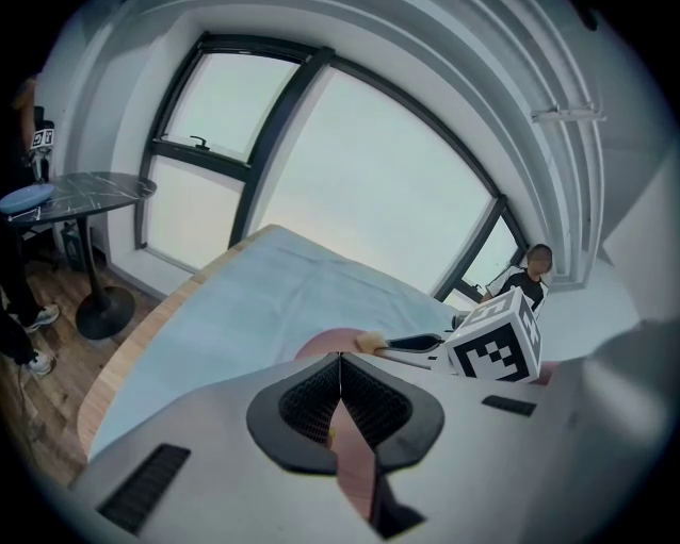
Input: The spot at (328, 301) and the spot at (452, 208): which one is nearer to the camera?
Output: the spot at (328, 301)
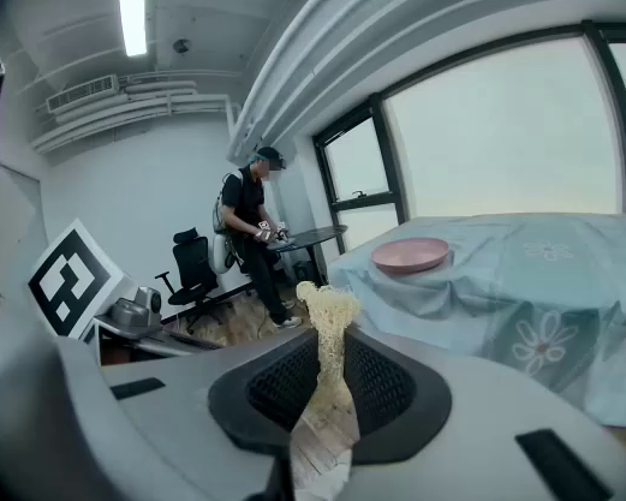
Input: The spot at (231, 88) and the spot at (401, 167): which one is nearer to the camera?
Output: the spot at (401, 167)
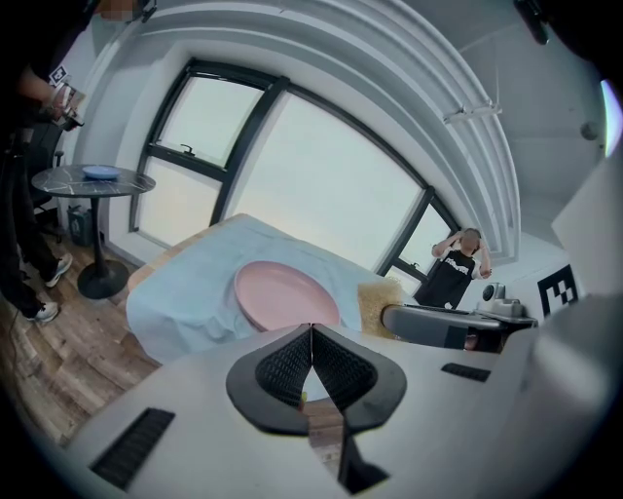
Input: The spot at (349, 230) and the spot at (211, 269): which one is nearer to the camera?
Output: the spot at (211, 269)
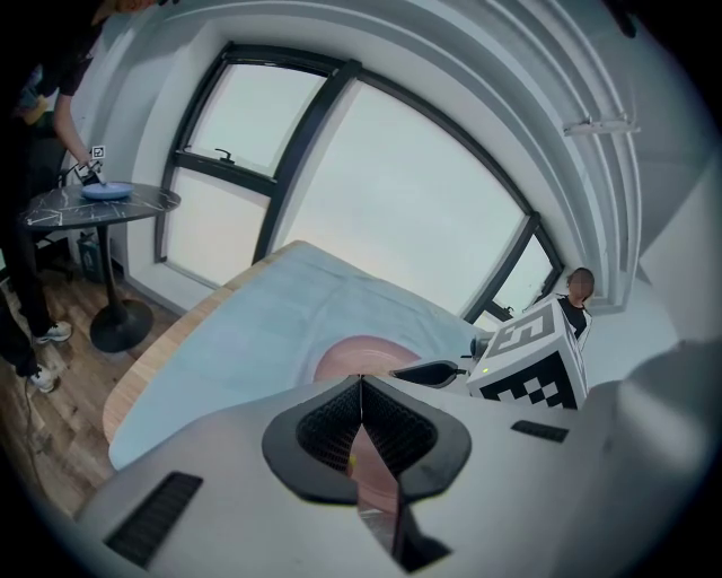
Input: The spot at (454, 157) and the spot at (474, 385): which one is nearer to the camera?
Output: the spot at (474, 385)
